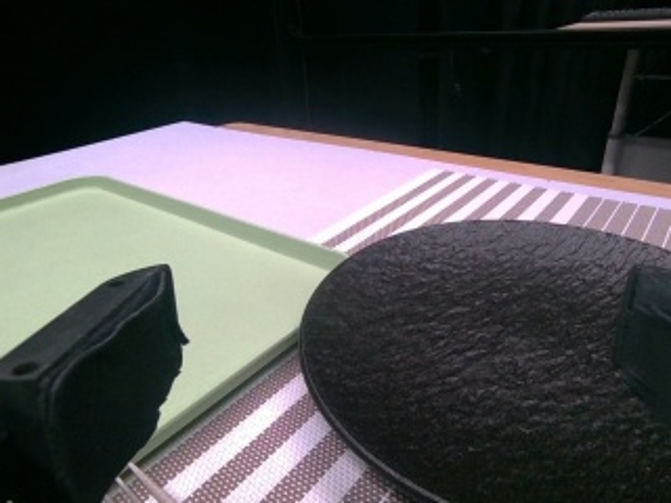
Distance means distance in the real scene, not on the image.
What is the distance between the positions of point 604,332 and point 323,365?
0.132 m

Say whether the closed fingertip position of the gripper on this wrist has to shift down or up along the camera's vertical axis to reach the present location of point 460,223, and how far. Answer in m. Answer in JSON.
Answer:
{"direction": "up", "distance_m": 0.025}

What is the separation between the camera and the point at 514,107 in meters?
1.831

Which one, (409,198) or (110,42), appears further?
(110,42)

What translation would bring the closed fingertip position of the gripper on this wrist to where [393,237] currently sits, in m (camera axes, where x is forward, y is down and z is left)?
(0.168, -0.015, -0.022)

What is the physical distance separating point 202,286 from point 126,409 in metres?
0.223

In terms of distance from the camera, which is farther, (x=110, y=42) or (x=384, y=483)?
(x=110, y=42)

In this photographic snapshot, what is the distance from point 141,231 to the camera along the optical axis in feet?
1.217

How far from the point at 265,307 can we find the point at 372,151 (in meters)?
0.323

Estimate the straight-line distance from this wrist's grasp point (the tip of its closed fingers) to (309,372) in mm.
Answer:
85

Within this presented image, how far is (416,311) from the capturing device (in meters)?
0.233

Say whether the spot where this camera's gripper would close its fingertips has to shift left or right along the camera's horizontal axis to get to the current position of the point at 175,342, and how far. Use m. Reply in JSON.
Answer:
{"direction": "left", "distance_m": 0.043}

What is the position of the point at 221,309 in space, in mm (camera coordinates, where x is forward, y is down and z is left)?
(264, 33, 65)

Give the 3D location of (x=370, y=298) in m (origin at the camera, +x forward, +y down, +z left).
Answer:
(0.238, 0.025, -0.018)

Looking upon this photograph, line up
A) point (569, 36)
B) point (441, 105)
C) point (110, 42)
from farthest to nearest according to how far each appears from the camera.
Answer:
point (441, 105) → point (569, 36) → point (110, 42)

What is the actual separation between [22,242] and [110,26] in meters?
0.715

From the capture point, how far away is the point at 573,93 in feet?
5.524

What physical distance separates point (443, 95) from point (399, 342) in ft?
5.752

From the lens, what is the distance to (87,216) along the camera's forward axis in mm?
410

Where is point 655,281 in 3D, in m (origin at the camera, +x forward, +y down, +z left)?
(0.076, 0.005, -0.056)

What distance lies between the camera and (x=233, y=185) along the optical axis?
0.466 metres

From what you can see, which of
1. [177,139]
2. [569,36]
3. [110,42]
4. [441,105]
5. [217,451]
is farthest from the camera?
[441,105]

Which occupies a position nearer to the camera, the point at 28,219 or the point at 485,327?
the point at 485,327

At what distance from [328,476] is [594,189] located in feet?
1.115

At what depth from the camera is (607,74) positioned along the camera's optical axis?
158.5cm

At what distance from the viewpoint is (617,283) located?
0.235m

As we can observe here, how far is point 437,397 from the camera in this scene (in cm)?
18.0
